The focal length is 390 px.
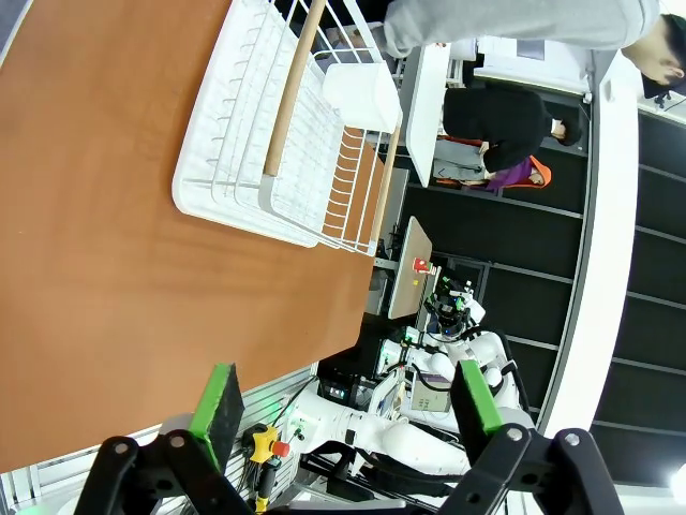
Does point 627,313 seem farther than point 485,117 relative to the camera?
Yes

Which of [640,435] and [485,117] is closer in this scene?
[485,117]

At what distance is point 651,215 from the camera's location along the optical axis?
3.866 metres

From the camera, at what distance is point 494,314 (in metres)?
4.856

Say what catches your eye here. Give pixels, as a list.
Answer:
- rack (291, 129)

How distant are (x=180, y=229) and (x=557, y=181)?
5.237 metres

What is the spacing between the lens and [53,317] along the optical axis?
284mm

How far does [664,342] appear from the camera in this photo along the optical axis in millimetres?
3743

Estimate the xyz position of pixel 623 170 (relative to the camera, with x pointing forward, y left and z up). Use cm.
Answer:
(398.1, -359.7, 120.1)

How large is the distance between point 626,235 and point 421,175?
13.047 feet

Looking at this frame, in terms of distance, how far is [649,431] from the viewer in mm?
3719

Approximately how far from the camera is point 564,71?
13.263ft

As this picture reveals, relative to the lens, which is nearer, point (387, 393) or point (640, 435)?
point (387, 393)

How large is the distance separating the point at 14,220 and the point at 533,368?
5371 millimetres

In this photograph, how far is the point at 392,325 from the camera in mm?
2339

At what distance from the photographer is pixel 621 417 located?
12.853 ft

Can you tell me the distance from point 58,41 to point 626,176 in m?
5.457

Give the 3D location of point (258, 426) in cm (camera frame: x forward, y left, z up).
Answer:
(89.0, 20.8, -40.1)
